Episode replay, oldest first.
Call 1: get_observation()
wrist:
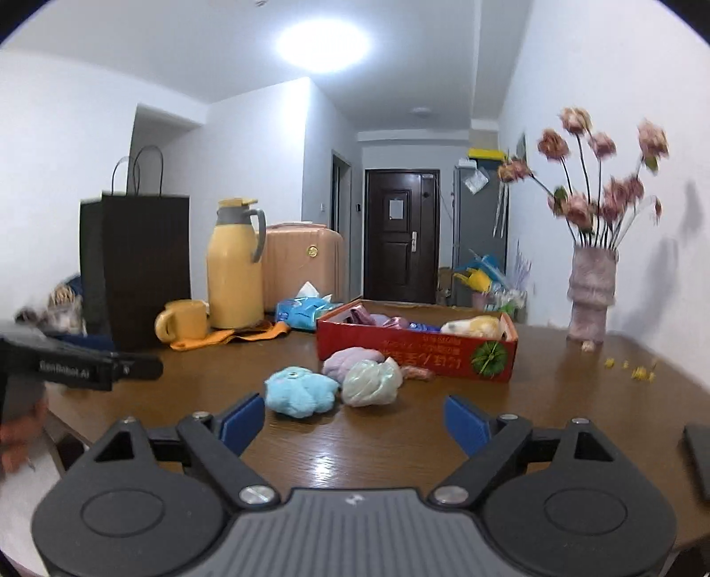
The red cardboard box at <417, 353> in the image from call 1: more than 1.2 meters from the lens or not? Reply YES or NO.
NO
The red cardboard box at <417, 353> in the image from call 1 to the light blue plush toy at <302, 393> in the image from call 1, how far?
0.21 meters
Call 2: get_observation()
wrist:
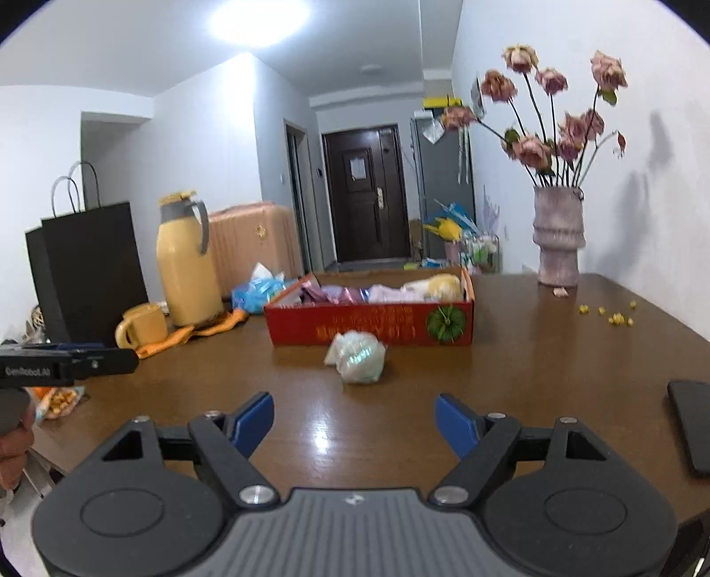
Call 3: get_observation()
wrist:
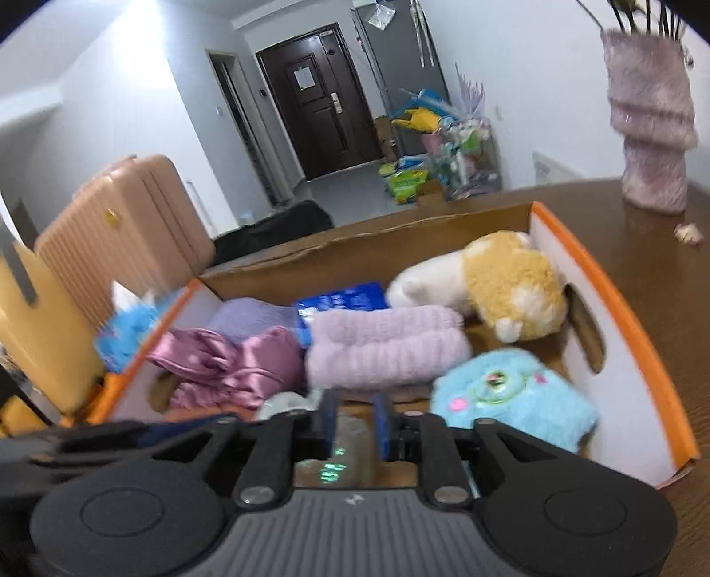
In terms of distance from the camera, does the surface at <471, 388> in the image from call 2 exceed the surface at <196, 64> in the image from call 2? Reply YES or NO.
NO
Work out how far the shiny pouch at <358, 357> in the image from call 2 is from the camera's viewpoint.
0.40 meters
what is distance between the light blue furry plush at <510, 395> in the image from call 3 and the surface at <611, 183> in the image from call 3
0.46 meters
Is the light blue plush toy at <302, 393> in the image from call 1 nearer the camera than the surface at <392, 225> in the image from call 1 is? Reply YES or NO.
YES
